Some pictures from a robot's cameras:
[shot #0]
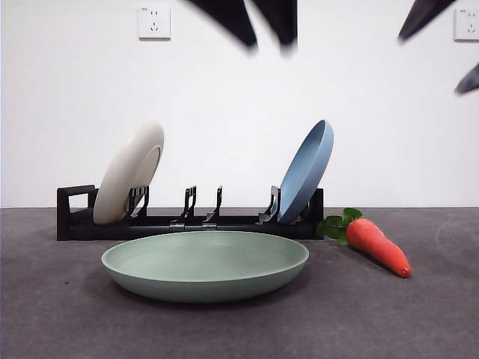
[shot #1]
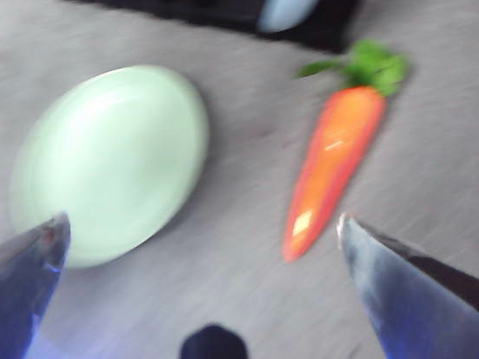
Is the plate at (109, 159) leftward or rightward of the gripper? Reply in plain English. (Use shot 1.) The plate at (109, 159) lies to the gripper's left.
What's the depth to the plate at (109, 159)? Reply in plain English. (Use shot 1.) The plate at (109, 159) has a depth from the camera of 405 millimetres.
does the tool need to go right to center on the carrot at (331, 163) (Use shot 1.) yes
